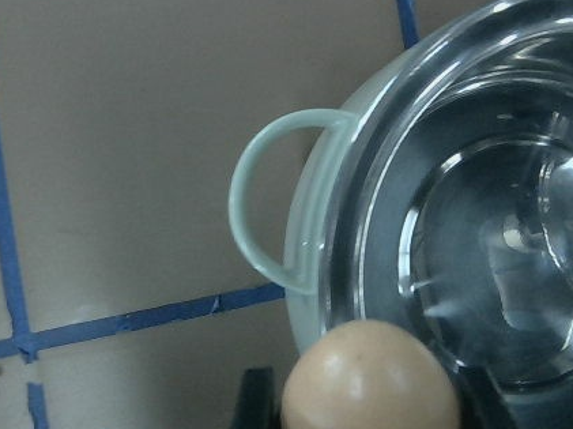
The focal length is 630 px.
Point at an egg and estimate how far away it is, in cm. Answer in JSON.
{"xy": [370, 406], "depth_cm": 13.8}
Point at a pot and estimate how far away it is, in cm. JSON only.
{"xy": [521, 198], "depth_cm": 32.9}
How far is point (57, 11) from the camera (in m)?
0.346
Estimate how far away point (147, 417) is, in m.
0.338
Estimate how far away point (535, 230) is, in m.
0.331
